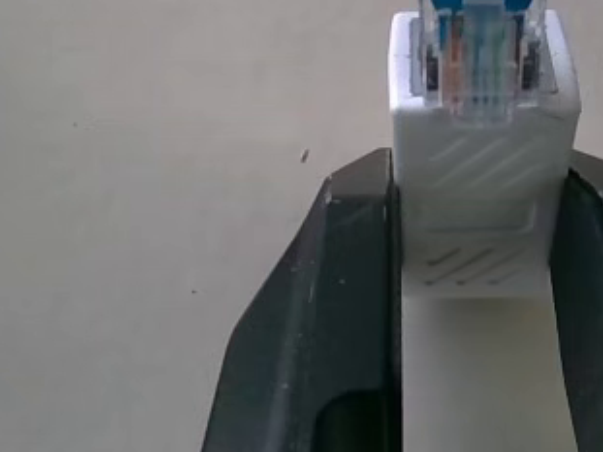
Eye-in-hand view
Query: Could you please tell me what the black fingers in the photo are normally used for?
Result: Gripping and moving objects
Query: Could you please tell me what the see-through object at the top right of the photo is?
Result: It is a clear plastic network cable plug with coloured wires inside.
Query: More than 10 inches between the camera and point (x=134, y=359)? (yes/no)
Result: no
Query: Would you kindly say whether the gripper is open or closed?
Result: Closed on a white object
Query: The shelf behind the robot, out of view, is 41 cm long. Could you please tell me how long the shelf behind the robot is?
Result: 41 cm
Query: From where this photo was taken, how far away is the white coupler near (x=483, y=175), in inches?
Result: approx. 3.3 inches
